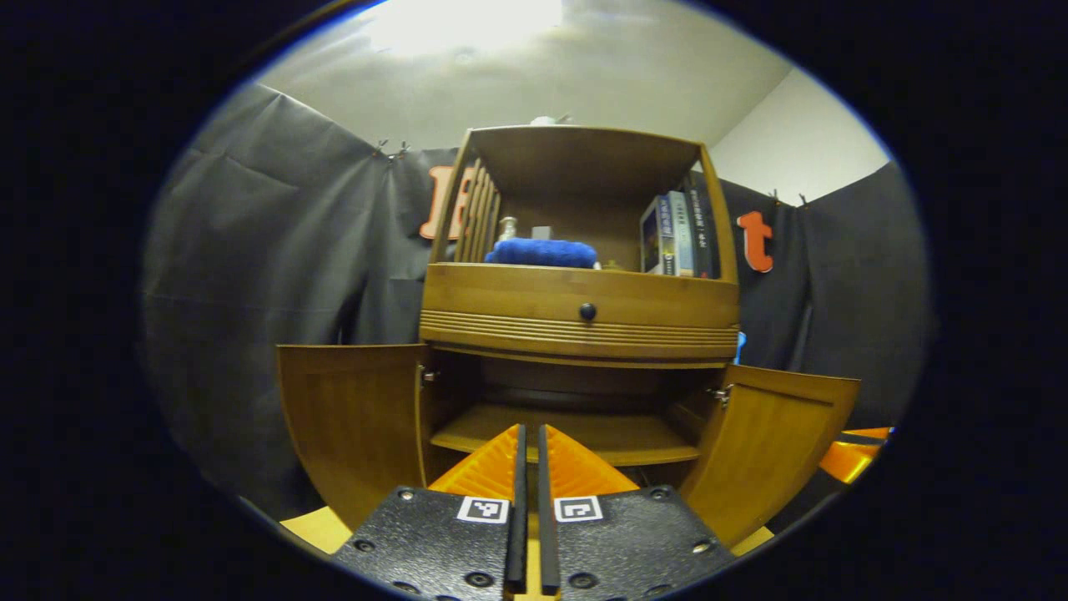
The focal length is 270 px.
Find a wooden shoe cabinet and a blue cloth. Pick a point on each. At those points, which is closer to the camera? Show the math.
Wooden shoe cabinet: at (576, 309), depth ≈ 39.2 cm
Blue cloth: at (542, 252), depth ≈ 43.3 cm
Comparison: 39.2 < 43.3
Closer to the camera: wooden shoe cabinet
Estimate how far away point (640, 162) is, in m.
0.556
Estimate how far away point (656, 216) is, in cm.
54.9
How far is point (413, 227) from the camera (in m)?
0.848
